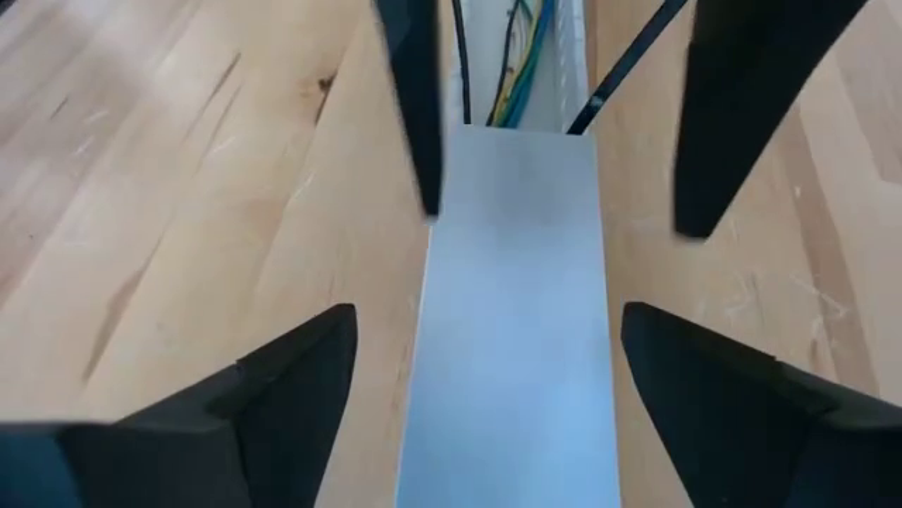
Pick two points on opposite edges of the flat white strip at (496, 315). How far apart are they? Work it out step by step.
True size ≈ 4.7 cm
Edges: (420, 315), (606, 315)
Size in pixels = 606 - 420 = 186 px
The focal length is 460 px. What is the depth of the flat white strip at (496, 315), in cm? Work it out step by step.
Depth = focal length * true size / size in pixels = 460 * 4.7 / 186 = 11.6 cm
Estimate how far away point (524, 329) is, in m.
0.114
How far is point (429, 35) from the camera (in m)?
0.090
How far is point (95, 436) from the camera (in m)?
0.037
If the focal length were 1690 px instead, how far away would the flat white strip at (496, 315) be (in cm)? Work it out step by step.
Depth = focal length * true size / size in pixels = 1690 * 4.7 / 186 = 42.7 cm
